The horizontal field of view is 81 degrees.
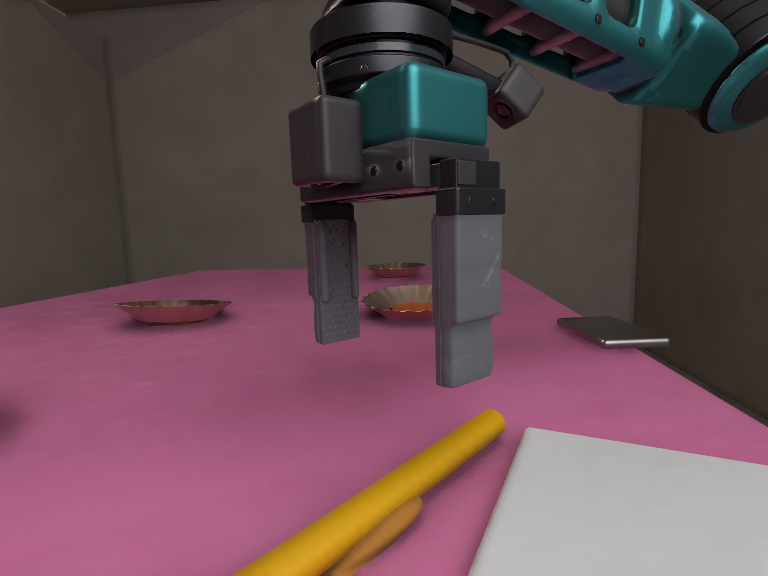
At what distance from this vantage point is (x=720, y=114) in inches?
12.92

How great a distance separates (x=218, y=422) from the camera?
36.5 centimetres

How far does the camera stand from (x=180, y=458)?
0.309 meters

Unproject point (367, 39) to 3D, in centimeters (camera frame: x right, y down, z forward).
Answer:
(-0.7, -10.7, 19.5)

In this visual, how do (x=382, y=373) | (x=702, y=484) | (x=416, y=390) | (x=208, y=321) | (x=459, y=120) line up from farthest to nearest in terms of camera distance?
1. (x=208, y=321)
2. (x=382, y=373)
3. (x=416, y=390)
4. (x=702, y=484)
5. (x=459, y=120)

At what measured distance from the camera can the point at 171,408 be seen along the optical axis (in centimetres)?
39.8

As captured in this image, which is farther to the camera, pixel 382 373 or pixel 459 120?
pixel 382 373

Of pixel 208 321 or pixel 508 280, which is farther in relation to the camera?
pixel 508 280

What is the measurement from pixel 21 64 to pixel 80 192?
0.824 m

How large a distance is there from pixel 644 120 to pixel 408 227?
70.17 inches

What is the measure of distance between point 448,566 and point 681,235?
3.044 metres

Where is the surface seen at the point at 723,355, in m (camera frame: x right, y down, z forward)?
(1.730, 0.344, 2.297)

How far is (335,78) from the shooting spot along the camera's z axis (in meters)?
0.202

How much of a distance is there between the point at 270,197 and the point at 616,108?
8.488 ft

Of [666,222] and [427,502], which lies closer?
[427,502]

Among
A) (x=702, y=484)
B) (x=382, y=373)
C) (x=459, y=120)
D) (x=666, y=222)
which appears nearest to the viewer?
(x=459, y=120)

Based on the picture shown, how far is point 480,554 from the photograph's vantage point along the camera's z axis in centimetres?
20.0

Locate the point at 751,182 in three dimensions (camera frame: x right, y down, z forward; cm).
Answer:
(169.3, -48.6, 207.7)

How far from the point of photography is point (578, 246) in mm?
3299

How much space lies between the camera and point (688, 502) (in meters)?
0.231

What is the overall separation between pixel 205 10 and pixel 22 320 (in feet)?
11.008

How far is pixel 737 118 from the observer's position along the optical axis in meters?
0.331

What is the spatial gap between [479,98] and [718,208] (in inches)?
107.21
